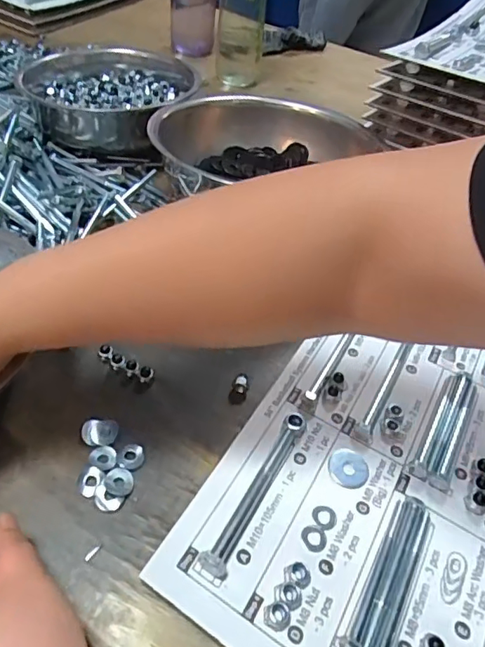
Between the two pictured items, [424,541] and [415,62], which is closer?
[424,541]

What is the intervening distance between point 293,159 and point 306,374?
298mm

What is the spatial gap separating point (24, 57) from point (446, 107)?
621 mm

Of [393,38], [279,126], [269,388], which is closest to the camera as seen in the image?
[269,388]

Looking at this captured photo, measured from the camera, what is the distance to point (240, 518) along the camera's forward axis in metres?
0.356

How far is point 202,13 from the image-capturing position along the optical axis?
2.762 feet

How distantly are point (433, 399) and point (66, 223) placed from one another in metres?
0.378

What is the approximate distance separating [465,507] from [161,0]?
3.418 feet

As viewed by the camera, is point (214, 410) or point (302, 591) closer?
point (302, 591)

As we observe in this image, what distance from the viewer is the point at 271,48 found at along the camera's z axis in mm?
904

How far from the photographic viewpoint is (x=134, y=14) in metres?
0.986

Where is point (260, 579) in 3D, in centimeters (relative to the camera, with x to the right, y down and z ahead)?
(1.0, 15.5, 33.7)

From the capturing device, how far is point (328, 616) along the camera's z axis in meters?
0.328

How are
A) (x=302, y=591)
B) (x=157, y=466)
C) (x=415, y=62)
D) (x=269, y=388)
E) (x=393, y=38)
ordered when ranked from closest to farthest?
1. (x=302, y=591)
2. (x=157, y=466)
3. (x=269, y=388)
4. (x=415, y=62)
5. (x=393, y=38)

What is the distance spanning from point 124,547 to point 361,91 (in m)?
0.736

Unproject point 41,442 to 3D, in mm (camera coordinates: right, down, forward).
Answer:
(-148, 86, 390)

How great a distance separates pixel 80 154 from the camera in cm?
60.9

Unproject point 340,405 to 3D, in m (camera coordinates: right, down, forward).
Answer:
(0.077, 0.063, 0.424)

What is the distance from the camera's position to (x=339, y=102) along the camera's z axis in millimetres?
820

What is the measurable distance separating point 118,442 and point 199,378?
8.1cm

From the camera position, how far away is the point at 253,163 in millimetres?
630

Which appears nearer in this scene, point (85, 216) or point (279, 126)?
point (85, 216)

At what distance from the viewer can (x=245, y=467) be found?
0.378m
